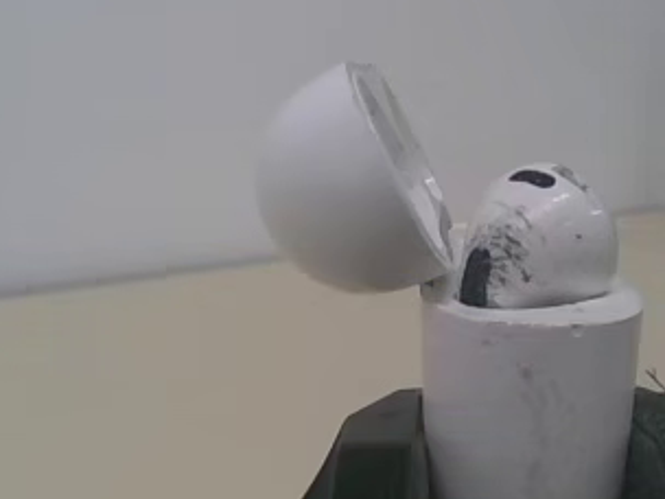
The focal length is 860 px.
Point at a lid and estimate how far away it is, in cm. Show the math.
Pixel: (351, 202)
Edge pixels: (297, 93), (394, 289)
Apparent size = sqrt((394 - 297)^2 + (289 - 93)^2) = 219 px
Actual size: about 2.0 cm
Depth = focal length * actual size / apparent size = 860 * 2.0 / 219 = 7.9 cm
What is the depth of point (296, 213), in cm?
7.7
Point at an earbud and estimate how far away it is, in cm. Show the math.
Pixel: (541, 235)
Edge pixels: (467, 235), (615, 235)
Apparent size = 615 - 467 = 148 px
Actual size: about 1.4 cm
Depth = focal length * actual size / apparent size = 860 * 1.4 / 148 = 8.1 cm
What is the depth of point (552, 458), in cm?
7.8
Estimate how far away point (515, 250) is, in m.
0.077
